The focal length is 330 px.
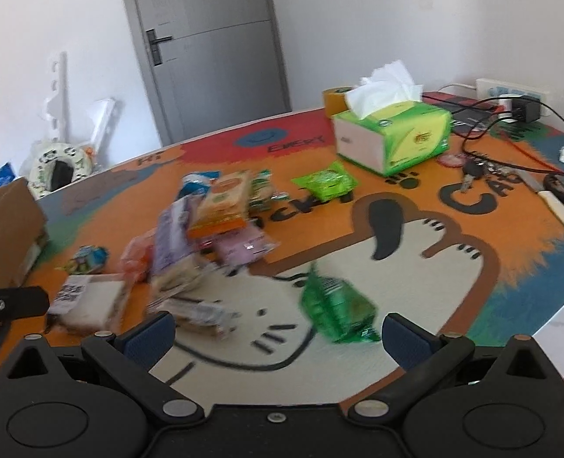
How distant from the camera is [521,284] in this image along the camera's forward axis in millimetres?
200

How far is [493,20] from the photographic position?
0.52 m

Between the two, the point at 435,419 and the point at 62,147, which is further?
the point at 62,147

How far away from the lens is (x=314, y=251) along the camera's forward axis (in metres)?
0.28

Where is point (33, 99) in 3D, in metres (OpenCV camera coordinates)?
(-1.505, -0.806, 1.455)

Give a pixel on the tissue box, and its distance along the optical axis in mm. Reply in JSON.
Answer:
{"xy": [398, 136], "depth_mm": 340}

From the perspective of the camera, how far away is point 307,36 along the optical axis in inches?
56.96

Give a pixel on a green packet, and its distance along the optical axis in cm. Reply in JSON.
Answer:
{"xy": [335, 304], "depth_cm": 16.9}

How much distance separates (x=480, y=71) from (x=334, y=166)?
60.2 cm

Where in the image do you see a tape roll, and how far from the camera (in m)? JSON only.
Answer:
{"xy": [332, 98], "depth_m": 0.579}

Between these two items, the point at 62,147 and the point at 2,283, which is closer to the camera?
the point at 2,283

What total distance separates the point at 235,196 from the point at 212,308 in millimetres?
106

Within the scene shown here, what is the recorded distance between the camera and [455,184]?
333 mm

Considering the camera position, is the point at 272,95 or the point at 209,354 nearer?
the point at 209,354

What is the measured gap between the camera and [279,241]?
29.6 centimetres

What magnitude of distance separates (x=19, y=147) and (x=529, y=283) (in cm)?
237.1

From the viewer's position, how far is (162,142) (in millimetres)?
1897

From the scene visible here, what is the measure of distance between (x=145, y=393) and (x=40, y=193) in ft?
6.32

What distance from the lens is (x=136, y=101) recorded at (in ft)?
5.66

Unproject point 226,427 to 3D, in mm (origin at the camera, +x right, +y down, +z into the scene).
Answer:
(-10, 36, 51)
